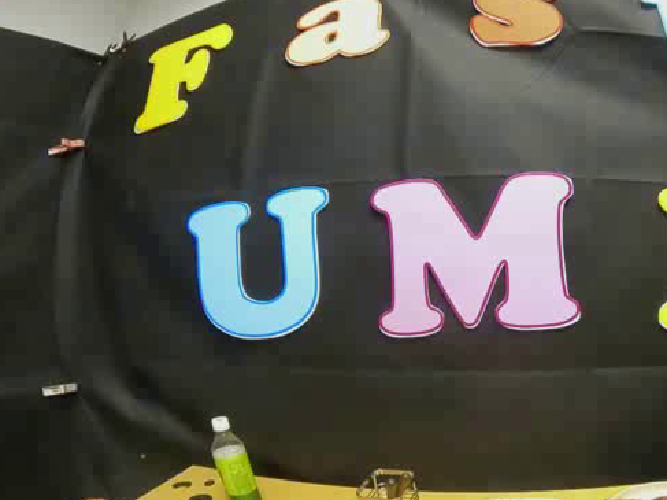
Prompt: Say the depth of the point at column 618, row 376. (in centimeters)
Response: 65.6 cm.

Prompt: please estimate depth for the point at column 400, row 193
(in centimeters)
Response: 83.2 cm.

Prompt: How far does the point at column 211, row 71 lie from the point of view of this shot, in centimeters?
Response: 107.8 cm.

